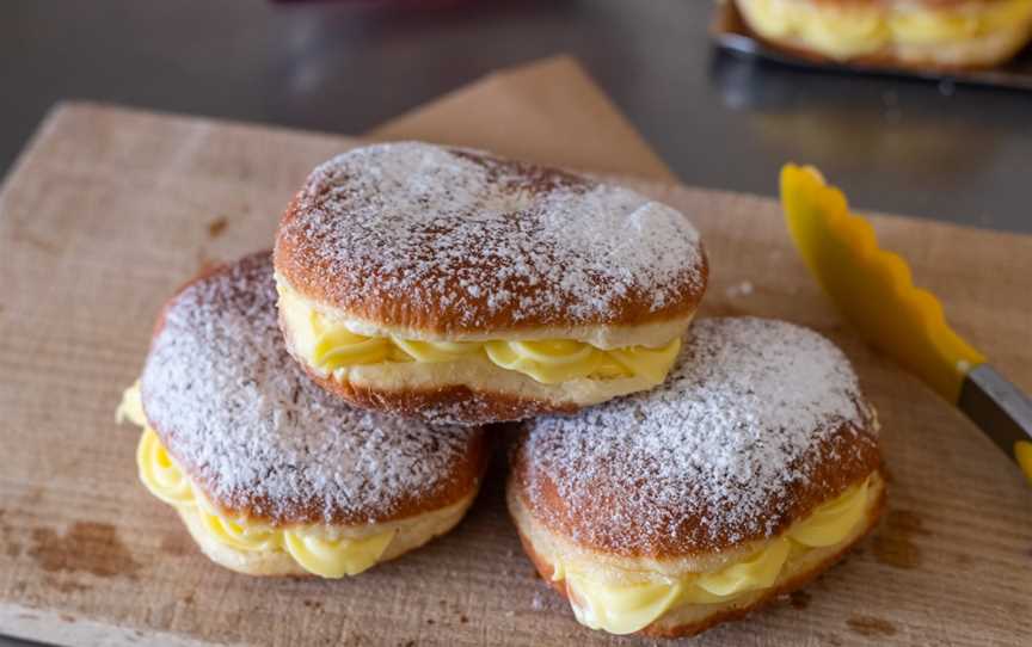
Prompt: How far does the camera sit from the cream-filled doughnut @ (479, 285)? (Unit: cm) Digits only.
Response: 45.8

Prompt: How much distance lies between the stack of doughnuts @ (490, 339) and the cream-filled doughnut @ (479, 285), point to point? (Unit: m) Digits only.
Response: 0.015

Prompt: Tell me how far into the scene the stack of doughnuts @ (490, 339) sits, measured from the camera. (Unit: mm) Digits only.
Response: 462

